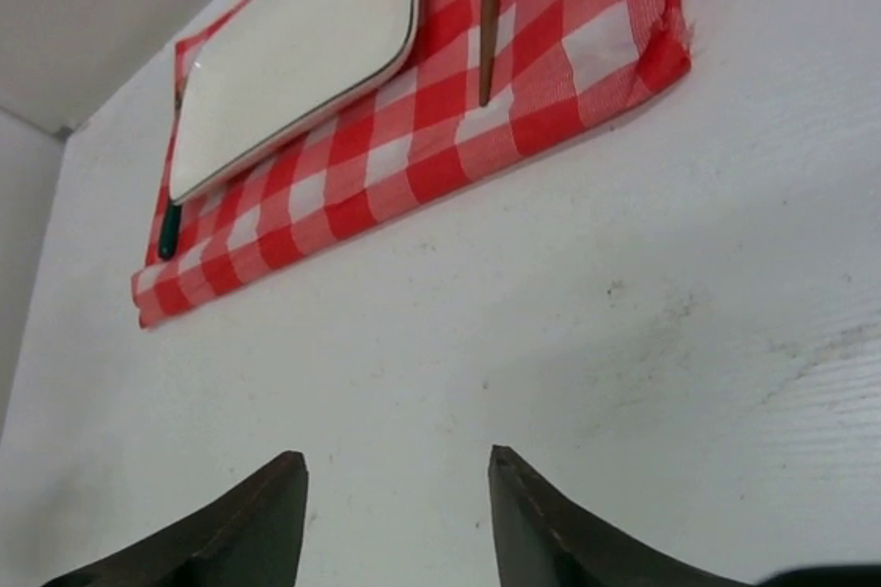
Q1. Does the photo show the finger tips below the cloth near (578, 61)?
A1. yes

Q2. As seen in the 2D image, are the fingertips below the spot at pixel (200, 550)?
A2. no

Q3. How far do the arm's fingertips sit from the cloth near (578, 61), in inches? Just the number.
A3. 8.6

